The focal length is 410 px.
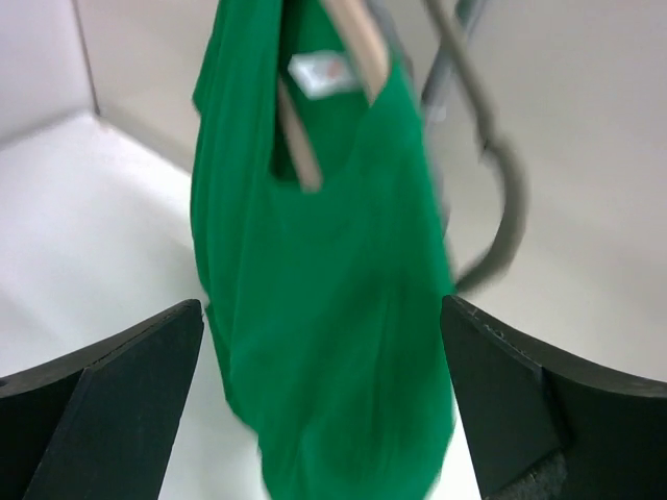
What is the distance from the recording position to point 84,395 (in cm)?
8.0

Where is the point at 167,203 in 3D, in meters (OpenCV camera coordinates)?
(-0.301, -0.088, 0.733)

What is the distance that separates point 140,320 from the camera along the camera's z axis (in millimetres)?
592

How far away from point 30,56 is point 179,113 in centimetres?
25.8

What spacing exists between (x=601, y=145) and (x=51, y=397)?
19.87 inches

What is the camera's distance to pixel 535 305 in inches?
23.50

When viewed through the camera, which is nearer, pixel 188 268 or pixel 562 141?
pixel 562 141

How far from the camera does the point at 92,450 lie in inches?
3.24

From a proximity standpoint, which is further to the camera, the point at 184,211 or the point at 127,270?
the point at 184,211

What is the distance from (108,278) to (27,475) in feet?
2.054

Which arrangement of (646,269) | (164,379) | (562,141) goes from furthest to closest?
(646,269) > (562,141) > (164,379)

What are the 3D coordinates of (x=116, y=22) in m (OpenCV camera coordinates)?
(-0.367, -0.386, 0.681)

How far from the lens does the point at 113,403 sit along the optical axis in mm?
90

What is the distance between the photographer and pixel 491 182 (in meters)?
0.517

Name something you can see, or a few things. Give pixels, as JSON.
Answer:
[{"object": "t-shirt", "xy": [334, 314]}, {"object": "bare grey hanger", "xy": [515, 199]}]

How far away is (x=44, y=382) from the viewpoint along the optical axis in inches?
2.96

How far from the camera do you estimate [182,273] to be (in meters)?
0.655

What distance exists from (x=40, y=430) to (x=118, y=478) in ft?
0.104
